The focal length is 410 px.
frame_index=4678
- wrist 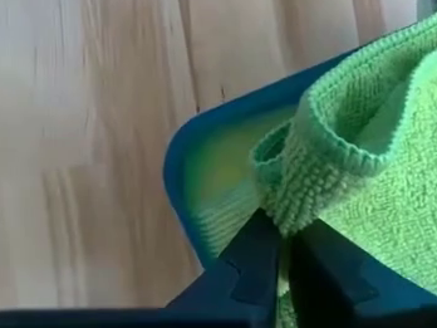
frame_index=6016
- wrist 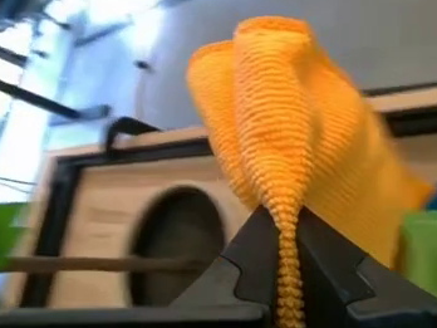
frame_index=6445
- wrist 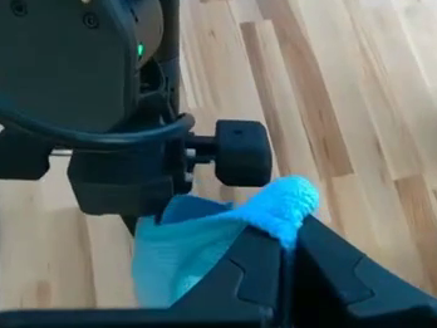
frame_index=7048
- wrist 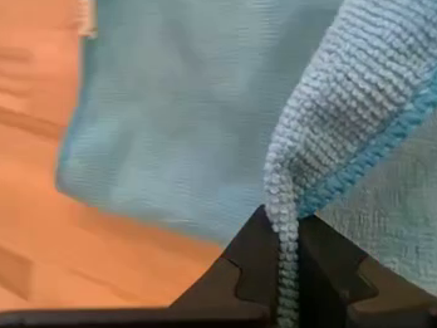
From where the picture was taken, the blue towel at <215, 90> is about 8.0 inches away.
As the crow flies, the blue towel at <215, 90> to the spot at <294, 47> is 1.7 inches.
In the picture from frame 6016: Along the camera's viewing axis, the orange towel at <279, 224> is 3.6 inches out.
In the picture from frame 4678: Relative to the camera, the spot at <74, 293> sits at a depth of 7.2 inches.
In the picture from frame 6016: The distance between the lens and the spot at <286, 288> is 3.2 inches.
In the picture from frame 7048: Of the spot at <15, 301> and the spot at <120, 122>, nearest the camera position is the spot at <120, 122>.
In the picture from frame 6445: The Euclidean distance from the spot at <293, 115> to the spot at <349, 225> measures 5.9 inches.
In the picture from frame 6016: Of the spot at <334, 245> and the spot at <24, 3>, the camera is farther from the spot at <24, 3>.
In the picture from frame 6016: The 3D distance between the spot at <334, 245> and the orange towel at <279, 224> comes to 0.6 inches.
